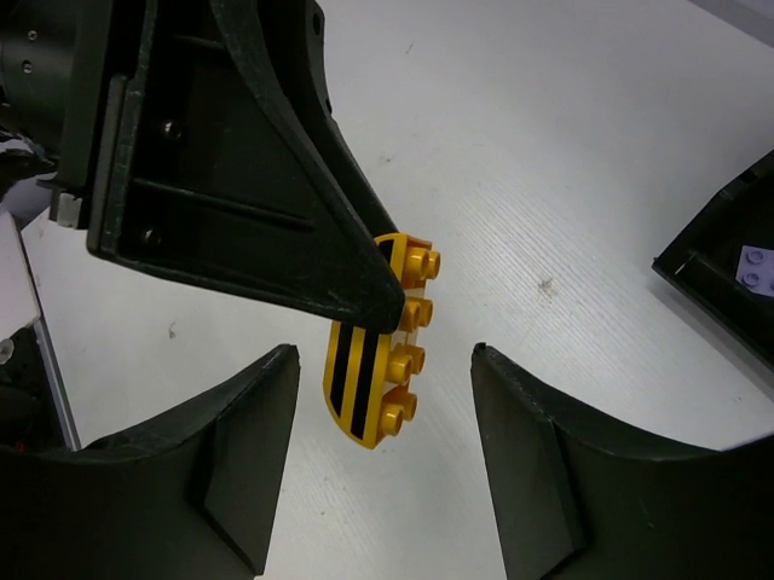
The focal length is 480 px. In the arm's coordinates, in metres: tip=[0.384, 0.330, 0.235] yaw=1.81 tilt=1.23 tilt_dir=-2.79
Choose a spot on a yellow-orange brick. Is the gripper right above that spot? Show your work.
Yellow-orange brick: at (369, 393)
Going straight down, the gripper lands at: (383, 354)
Gap right in the picture ≈ -0.002 m
Gap up in the picture ≈ -0.013 m
Picture right, in the arm's axes = (cos(yaw), sin(yaw)) = (cos(1.81), sin(1.81)) = (-0.237, 0.972)
Picture up, in the arm's axes = (-sin(yaw), cos(yaw)) = (-0.972, -0.237)
Move = gap right × picture right + gap up × picture up = -0.002 × (-0.237, 0.972) + (-0.013) × (-0.972, -0.237) = (0.013, 0.001) m
Goal = tip + move = (0.384, 0.330) + (0.013, 0.001) = (0.397, 0.331) m
Length of the move = √(0.013² + 0.001²) = 0.013 m
Lined up (within 0.02 m)? 0.013 < 0.02, so yes
